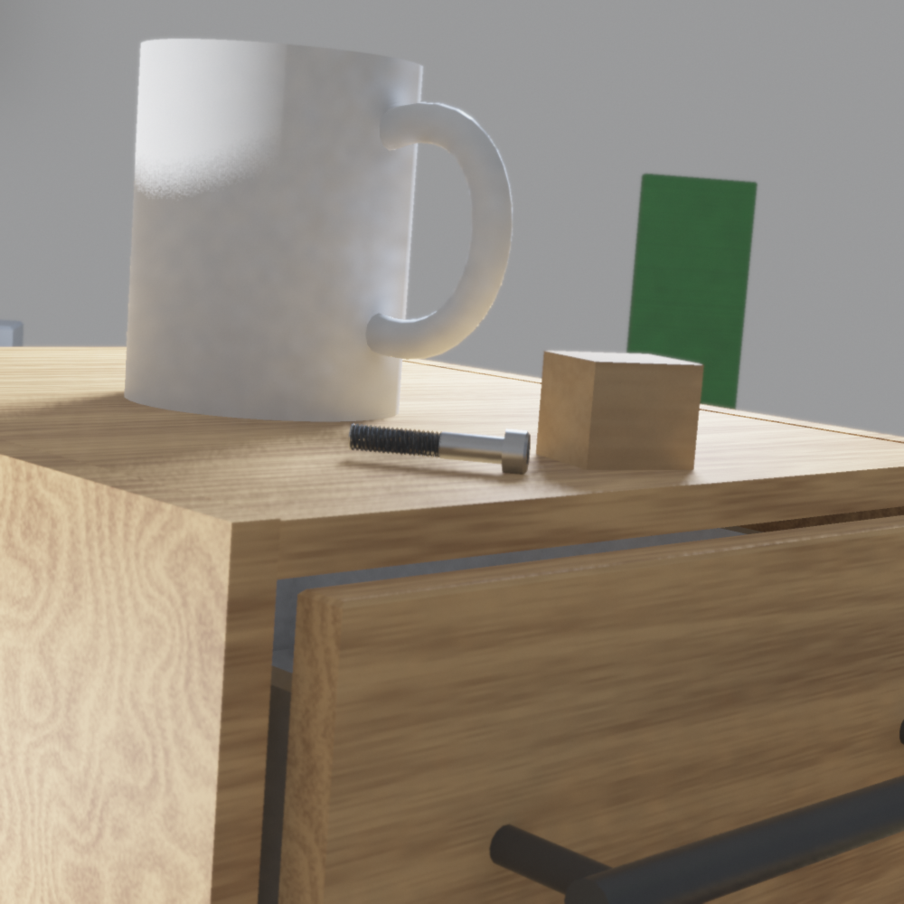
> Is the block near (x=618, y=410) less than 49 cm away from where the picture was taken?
yep
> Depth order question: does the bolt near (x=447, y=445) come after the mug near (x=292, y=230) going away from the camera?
nope
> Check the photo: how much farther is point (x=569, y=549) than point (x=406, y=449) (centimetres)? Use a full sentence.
How much farther point (x=569, y=549) is than point (x=406, y=449) from the camera: 18.2 cm.
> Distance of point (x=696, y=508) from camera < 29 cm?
nope
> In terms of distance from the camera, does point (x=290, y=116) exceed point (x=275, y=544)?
yep
